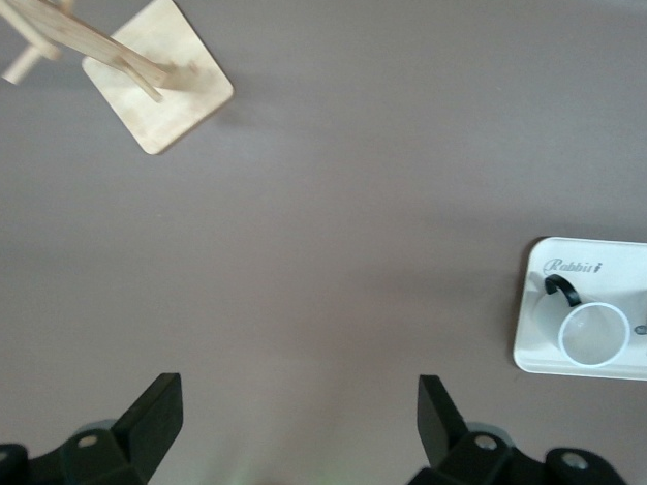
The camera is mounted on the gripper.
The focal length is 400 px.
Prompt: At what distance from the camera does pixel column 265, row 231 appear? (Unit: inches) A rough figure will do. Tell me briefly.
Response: It's roughly 24 inches from the lens.

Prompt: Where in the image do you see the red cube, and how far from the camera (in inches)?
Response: I'd need a view that shows the red cube, and this one doesn't.

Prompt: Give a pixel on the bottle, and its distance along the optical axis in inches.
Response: I don't see a bottle.

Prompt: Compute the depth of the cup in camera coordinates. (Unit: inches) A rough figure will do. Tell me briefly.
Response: About 24 inches from the camera.

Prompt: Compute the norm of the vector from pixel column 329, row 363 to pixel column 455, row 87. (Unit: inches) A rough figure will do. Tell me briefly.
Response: Best guess: 18 inches.

